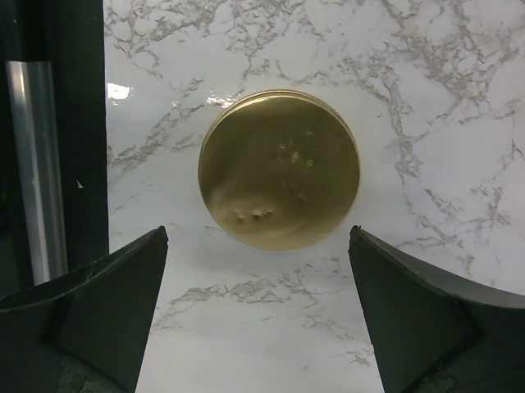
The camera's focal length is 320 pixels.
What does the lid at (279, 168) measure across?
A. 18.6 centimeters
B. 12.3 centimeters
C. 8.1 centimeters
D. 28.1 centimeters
C.
